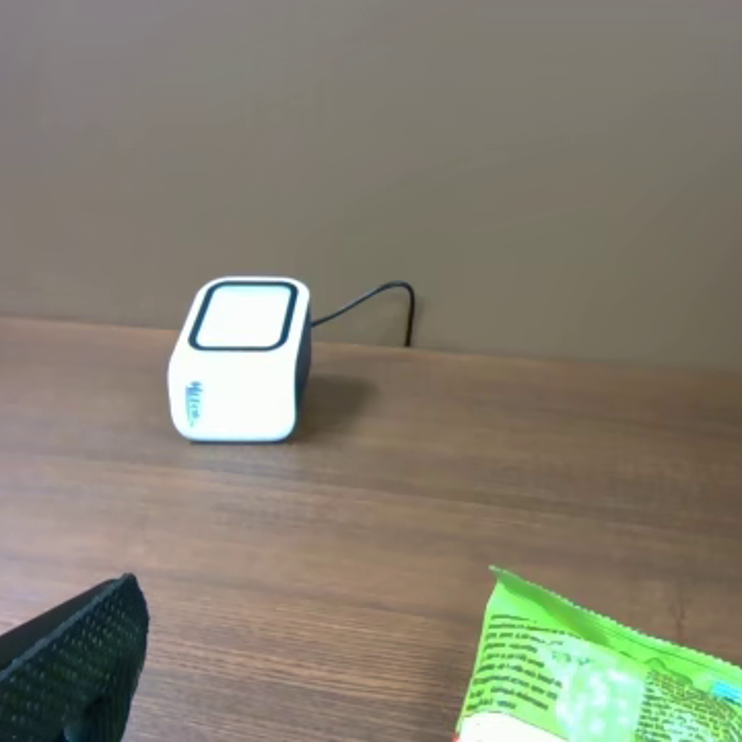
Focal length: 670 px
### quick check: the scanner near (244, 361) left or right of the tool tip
Left

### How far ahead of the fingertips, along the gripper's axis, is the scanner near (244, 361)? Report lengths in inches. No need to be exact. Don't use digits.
Fourteen inches

